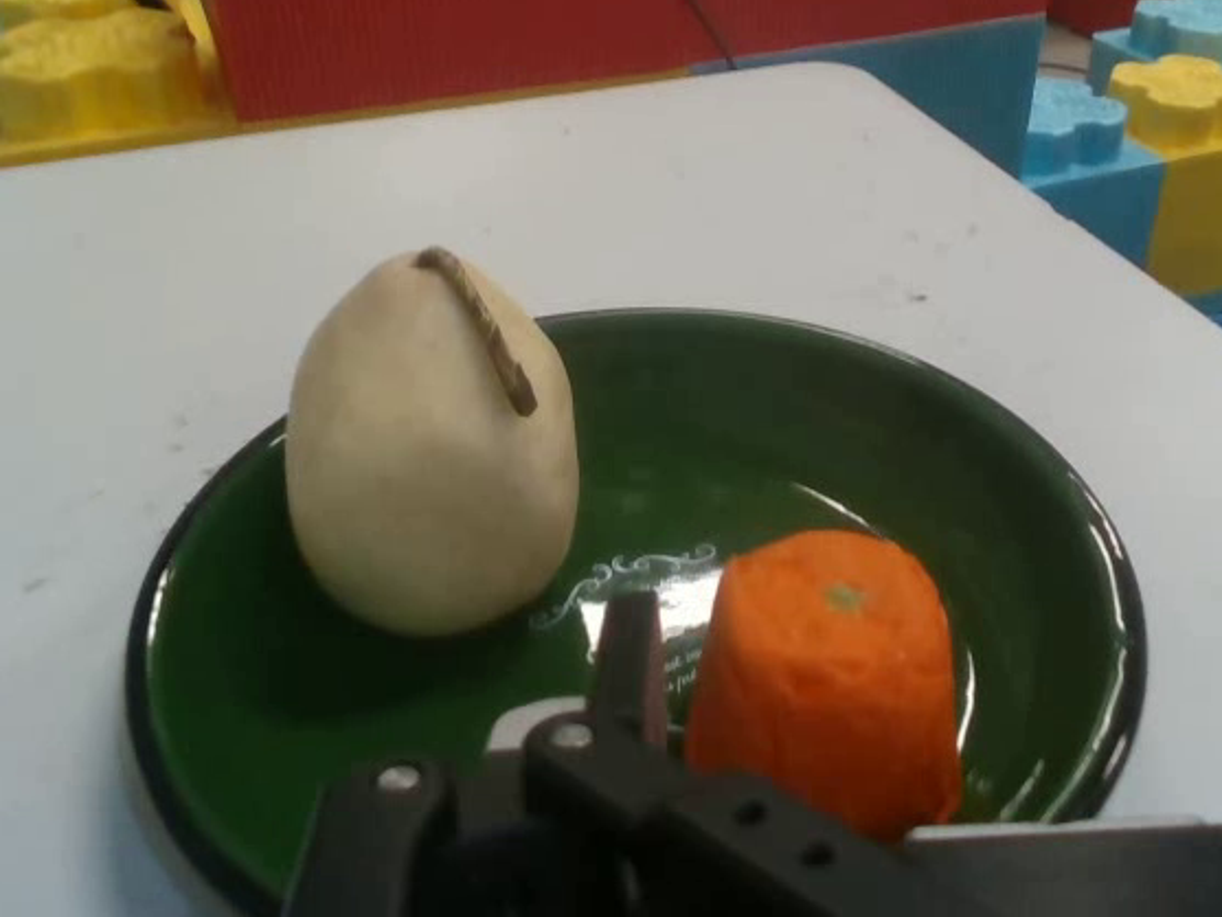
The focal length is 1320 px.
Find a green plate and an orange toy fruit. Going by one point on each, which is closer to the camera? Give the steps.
Green plate: at (738, 433), depth: about 38.4 cm
Orange toy fruit: at (826, 676), depth: about 24.8 cm
Depths: 24.8 < 38.4
Answer: orange toy fruit
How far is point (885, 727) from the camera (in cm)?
24.9
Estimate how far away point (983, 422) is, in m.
0.35
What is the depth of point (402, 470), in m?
0.28
